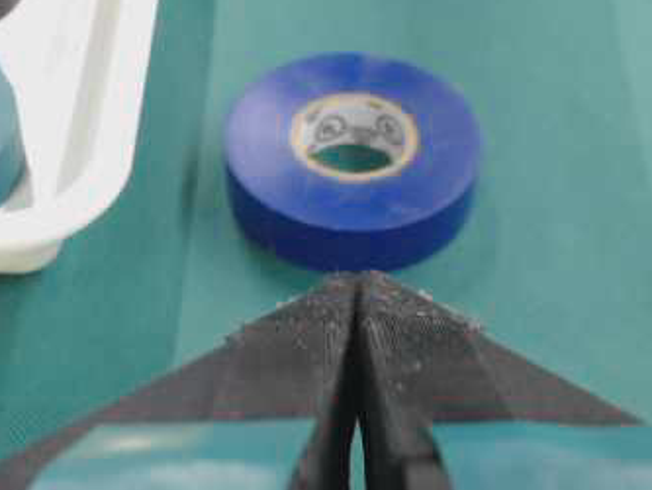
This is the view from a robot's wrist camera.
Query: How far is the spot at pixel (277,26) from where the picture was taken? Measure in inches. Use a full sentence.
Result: The depth of the spot at pixel (277,26) is 13.9 in.
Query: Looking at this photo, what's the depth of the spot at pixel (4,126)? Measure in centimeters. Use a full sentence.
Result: Looking through the camera, the spot at pixel (4,126) is about 28.7 cm away.
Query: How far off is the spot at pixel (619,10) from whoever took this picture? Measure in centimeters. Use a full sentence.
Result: The distance from the camera to the spot at pixel (619,10) is 36.9 cm.
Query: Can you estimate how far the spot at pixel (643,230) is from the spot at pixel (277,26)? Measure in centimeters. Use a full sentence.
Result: The Euclidean distance from the spot at pixel (277,26) to the spot at pixel (643,230) measures 11.8 cm.
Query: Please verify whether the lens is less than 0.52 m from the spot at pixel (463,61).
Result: Yep
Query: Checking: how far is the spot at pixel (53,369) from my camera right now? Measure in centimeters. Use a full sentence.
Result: From the lens, the spot at pixel (53,369) is about 27.0 cm away.
